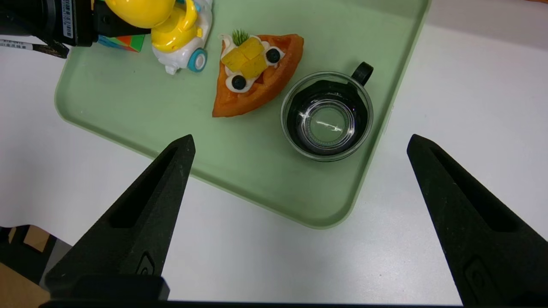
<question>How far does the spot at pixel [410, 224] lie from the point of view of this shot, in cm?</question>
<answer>26.1 centimeters</answer>
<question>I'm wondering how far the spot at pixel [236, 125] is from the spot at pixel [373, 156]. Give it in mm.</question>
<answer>146 millimeters</answer>
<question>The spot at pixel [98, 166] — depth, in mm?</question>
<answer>339 millimeters</answer>
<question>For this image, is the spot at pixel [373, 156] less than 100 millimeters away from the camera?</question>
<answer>no</answer>
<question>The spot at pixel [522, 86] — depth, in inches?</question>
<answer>9.8 inches</answer>
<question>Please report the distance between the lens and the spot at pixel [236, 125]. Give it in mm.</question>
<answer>303 millimeters</answer>
